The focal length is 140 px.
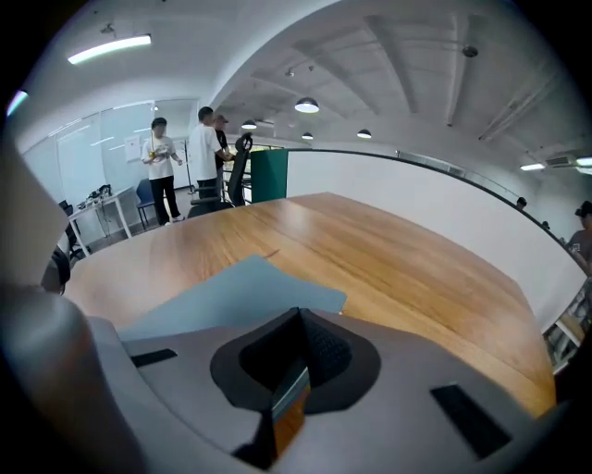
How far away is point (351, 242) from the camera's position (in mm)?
297

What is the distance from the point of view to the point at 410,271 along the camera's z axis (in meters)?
0.223

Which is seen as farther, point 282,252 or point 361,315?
point 282,252

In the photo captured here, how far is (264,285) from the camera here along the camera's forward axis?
16.9 cm

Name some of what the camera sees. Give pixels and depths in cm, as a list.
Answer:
- cover [222,295]: 14.5 cm

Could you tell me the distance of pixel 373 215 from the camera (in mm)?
481

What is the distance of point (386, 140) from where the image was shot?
4418 millimetres

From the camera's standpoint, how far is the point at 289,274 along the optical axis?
0.201 meters

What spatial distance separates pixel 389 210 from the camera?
0.547 m

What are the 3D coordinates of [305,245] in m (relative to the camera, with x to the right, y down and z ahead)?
(0.014, 0.013, 0.270)

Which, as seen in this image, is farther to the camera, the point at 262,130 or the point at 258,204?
the point at 262,130

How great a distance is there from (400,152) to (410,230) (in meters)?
6.327

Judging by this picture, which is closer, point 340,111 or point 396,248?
point 396,248

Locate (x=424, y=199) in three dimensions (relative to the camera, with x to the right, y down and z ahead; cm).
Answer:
(48.8, -15.5, 42.5)

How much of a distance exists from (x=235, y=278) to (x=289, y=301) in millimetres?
79

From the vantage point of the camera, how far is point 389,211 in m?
0.548

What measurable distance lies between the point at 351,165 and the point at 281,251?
59.0 centimetres

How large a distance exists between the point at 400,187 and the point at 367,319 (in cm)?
56.6
